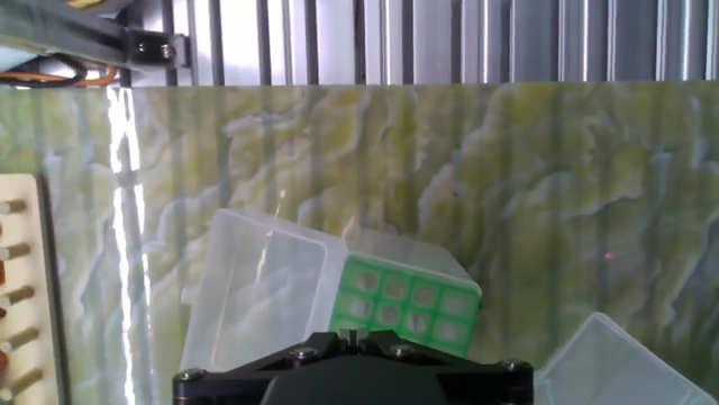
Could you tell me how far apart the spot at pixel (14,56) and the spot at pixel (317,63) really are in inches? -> 9.4 inches
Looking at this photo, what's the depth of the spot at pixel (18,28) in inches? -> 11.3 inches
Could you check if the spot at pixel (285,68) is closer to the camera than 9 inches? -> no
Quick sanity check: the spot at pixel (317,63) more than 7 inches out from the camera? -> yes
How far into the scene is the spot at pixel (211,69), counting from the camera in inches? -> 16.8 inches
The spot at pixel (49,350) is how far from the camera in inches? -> 17.7 inches
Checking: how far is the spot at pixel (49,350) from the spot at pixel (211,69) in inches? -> 11.2 inches
